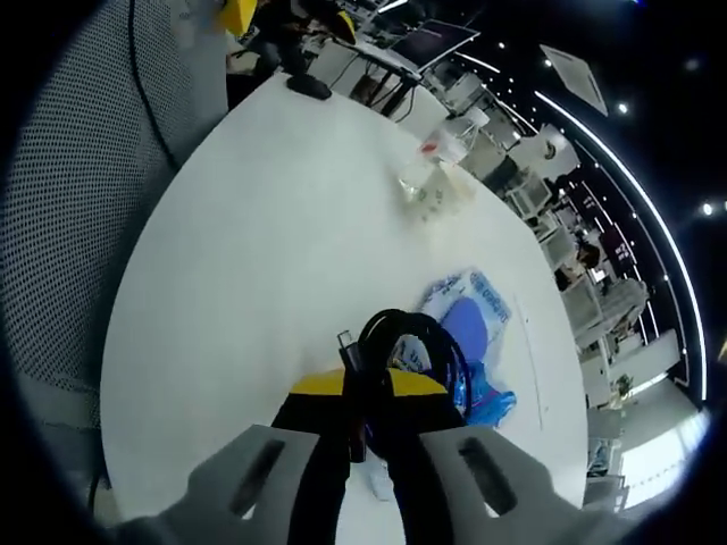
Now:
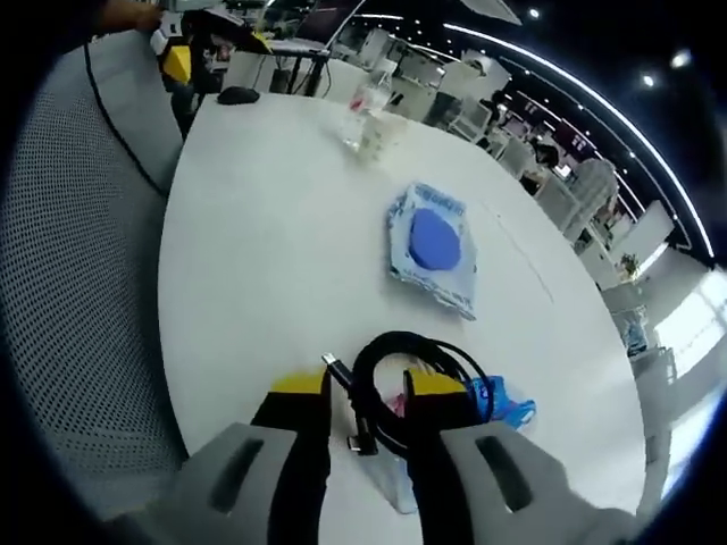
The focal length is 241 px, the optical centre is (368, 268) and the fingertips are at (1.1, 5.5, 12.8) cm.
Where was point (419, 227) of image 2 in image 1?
[455, 315]
